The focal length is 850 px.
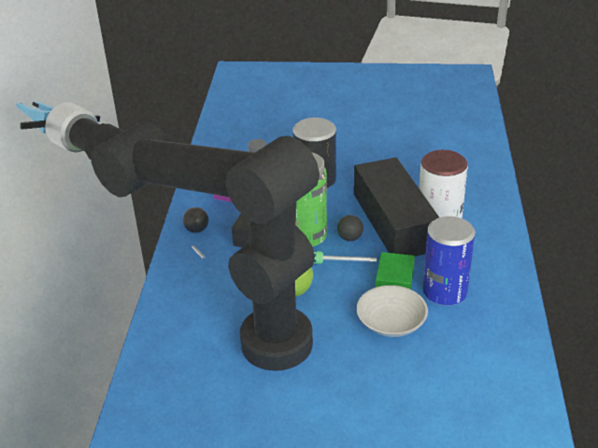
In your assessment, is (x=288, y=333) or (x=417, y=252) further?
(x=417, y=252)

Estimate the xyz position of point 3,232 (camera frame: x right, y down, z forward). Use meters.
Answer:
(-0.490, 0.015, 1.408)

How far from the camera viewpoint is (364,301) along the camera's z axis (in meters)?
1.230

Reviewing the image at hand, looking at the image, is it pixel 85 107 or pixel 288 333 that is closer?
pixel 288 333

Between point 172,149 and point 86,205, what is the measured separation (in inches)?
31.15

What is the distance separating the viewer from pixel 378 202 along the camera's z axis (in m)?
1.351

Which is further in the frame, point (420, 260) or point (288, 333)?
point (420, 260)

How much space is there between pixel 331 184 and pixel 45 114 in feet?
1.648

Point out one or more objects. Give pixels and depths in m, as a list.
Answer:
- ball (195, 219): 1.375 m
- box (395, 270): 1.270 m
- bowl (391, 311): 1.237 m

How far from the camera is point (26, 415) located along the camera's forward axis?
1525mm

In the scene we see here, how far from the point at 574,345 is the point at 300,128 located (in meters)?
1.267

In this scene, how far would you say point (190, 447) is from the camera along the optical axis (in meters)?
1.059

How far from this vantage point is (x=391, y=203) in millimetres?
1348

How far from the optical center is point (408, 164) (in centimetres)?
154.5

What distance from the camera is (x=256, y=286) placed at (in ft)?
3.521

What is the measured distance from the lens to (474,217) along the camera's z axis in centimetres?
141.6

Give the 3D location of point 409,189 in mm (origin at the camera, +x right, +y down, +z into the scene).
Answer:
(179, -55, 1374)

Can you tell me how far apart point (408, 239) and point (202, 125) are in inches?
21.92
